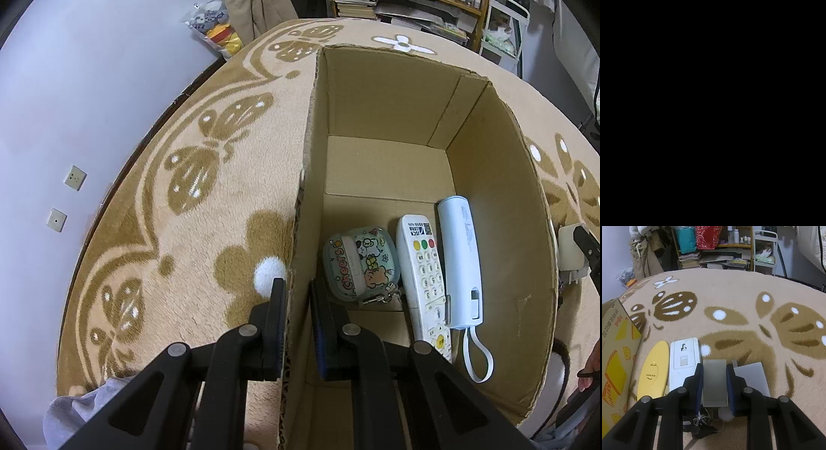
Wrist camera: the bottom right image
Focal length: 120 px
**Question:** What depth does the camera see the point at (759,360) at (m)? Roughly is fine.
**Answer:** about 0.18 m

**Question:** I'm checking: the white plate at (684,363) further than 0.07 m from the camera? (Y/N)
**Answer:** Y

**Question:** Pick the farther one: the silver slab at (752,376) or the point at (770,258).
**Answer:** the point at (770,258)

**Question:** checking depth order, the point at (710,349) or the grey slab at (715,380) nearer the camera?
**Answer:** the grey slab at (715,380)

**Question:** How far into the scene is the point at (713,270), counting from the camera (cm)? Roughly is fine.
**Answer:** about 39 cm

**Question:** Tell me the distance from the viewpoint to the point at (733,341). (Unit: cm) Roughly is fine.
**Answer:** about 20 cm

